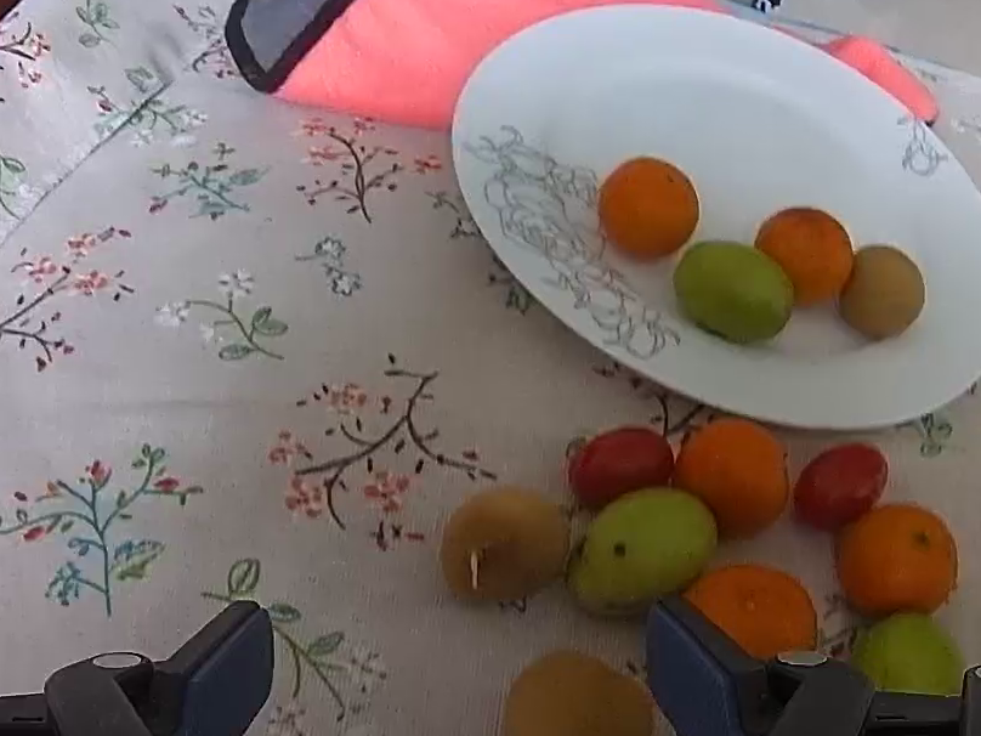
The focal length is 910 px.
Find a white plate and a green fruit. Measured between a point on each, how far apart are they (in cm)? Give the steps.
White plate: pixel (730, 95), depth ≈ 33.4 cm
Green fruit: pixel (732, 289), depth ≈ 24.7 cm
Difference across the image ≈ 9.4 cm
Depth difference = 33.4 − 24.7 = 8.7 cm
Total distance = √(difference across the image² + depth difference²) = √(9.4² + 8.7²) = 12.8 cm
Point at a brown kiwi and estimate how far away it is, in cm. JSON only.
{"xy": [883, 289], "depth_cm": 25.7}
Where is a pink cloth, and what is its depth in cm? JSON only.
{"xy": [413, 28], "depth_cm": 31.8}
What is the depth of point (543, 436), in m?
0.240
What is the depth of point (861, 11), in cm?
118.3
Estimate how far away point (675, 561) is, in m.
0.198
